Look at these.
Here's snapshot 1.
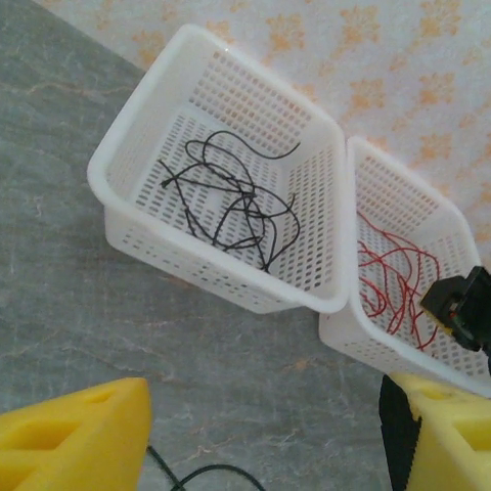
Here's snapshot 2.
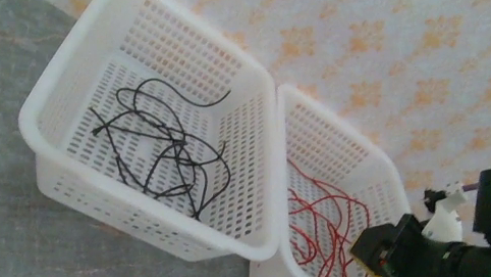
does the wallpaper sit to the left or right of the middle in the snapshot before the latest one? right
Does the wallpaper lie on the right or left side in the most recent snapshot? right
